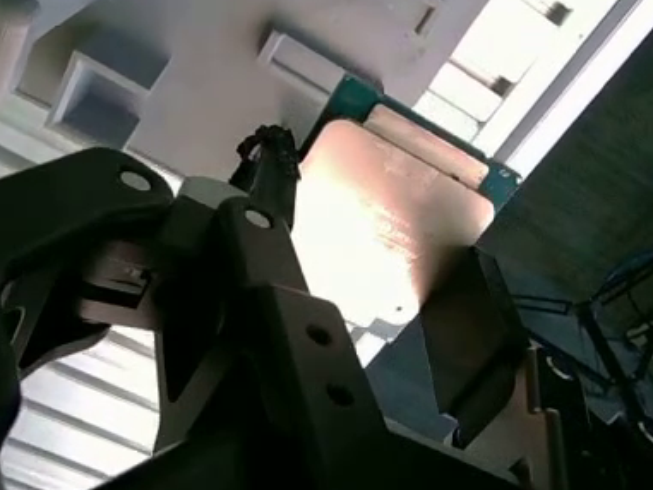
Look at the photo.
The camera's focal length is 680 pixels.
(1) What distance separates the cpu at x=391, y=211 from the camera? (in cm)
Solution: 15.0cm
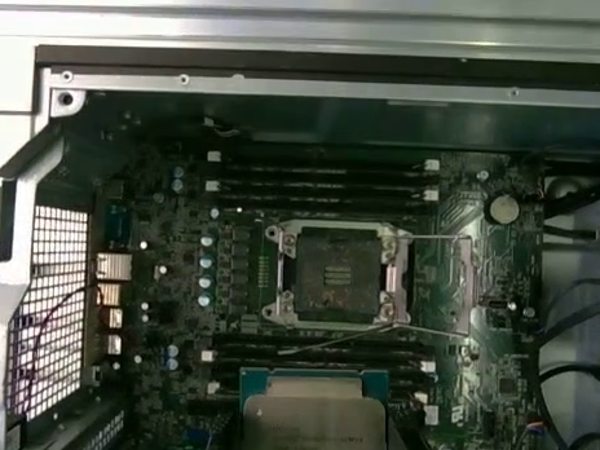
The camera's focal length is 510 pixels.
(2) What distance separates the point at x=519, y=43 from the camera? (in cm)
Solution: 38.8cm
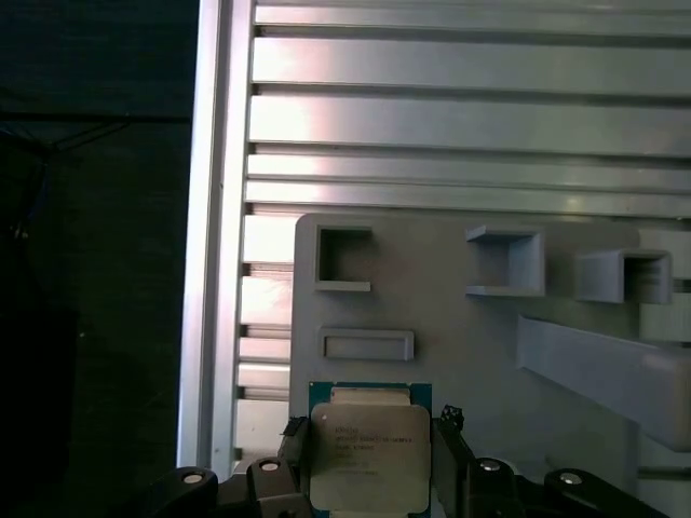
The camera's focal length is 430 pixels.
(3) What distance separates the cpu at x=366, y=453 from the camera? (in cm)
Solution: 15.1cm
